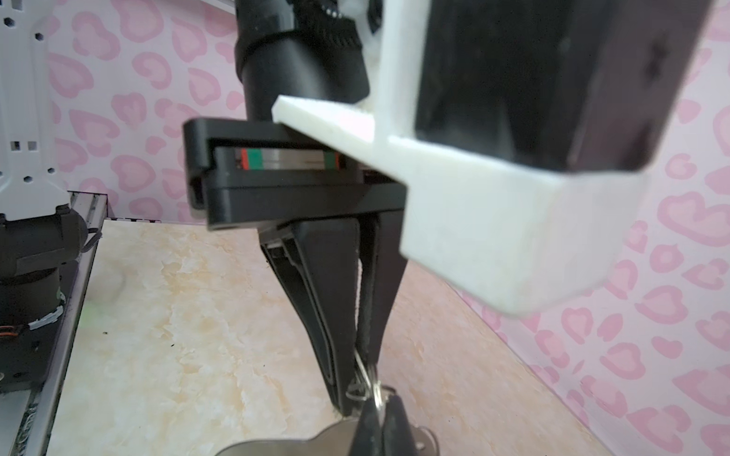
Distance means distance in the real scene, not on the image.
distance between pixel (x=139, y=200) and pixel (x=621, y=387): 982 mm
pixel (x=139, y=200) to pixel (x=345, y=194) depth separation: 578 mm
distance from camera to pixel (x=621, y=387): 518 mm
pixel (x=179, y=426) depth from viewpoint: 343 mm
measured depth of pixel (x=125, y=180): 656 mm
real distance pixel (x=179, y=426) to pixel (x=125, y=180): 508 mm
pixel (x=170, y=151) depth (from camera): 667 mm
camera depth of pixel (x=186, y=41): 596 mm
